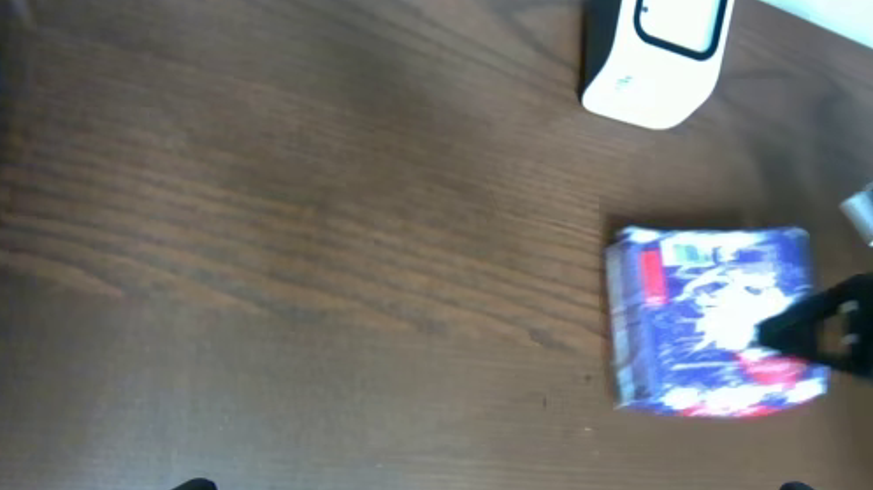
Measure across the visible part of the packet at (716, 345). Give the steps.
Real size ≈ 12.7 cm
Edges: (716, 230), (716, 417)
Apparent size = 417 − 230 = 187 px
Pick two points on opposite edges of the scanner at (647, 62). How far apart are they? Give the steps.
Real size ≈ 10.1 cm
Edges: (580, 62), (722, 62)
Apparent size = 722 − 580 = 142 px
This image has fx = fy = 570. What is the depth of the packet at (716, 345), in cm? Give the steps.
Distance = focal length × real size / apparent size = 570 × 12.7 / 187 = 38.7 cm
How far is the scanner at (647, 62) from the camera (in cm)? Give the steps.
Distance = focal length × real size / apparent size = 570 × 10.1 / 142 = 40.5 cm
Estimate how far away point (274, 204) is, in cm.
34.2
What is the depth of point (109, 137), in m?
0.315
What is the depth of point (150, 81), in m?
0.326
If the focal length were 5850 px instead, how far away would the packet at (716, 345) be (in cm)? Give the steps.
Distance = focal length × real size / apparent size = 5850 × 12.7 / 187 = 397.3 cm
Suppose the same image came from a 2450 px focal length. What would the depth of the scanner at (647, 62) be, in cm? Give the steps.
Distance = focal length × real size / apparent size = 2450 × 10.1 / 142 = 174.3 cm
